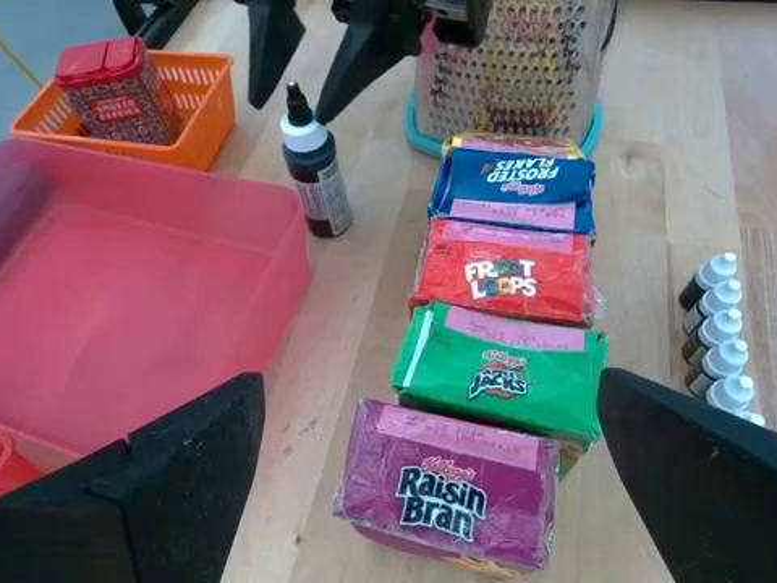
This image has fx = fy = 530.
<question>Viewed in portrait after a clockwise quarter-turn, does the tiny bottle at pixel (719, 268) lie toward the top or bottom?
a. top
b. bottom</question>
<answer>b</answer>
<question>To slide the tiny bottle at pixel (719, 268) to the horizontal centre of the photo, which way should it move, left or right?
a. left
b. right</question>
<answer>a</answer>
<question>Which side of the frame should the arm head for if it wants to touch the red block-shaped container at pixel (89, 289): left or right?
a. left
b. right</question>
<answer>a</answer>
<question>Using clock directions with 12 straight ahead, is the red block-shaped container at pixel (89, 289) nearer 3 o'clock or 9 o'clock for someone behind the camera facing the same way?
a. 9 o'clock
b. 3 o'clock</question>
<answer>a</answer>
